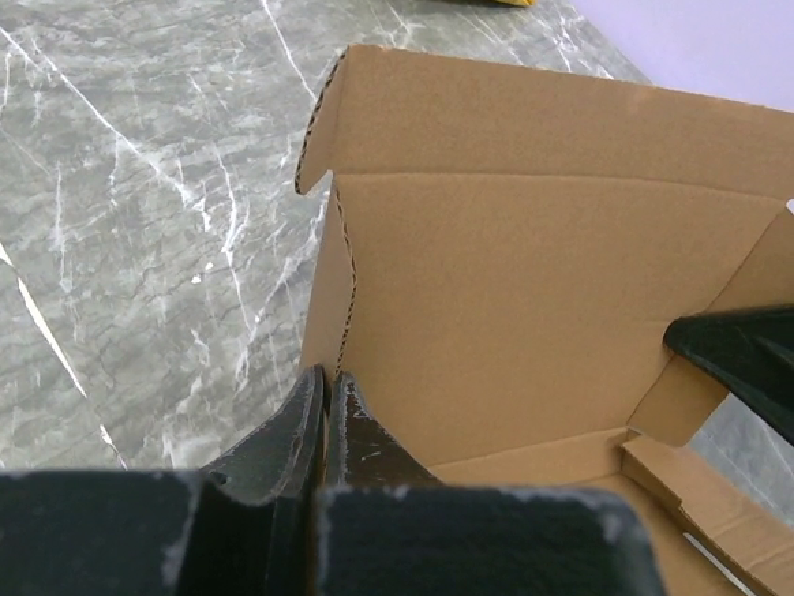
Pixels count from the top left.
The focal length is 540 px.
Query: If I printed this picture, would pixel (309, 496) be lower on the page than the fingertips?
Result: yes
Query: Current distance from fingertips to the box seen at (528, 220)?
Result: roughly 3.2 in
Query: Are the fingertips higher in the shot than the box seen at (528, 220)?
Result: no
